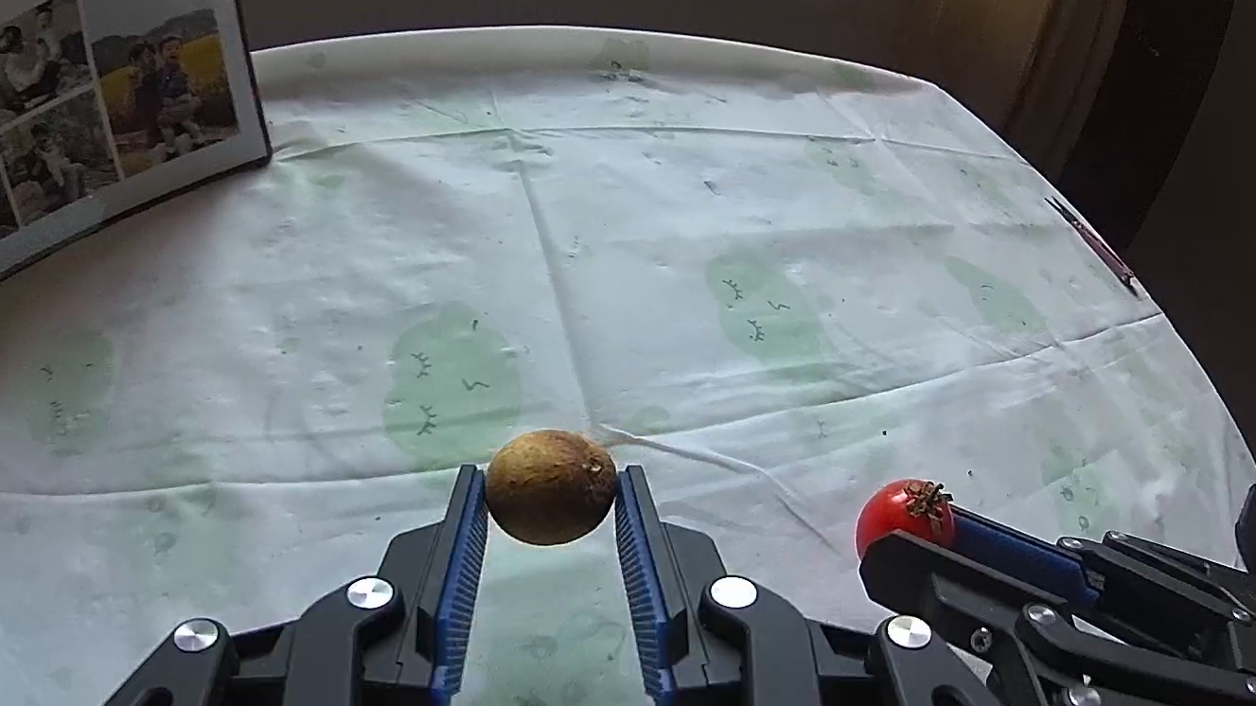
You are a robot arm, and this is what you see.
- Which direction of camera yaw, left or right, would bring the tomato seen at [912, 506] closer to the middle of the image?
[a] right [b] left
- a
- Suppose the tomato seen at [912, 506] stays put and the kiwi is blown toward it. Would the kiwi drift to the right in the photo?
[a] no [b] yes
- b
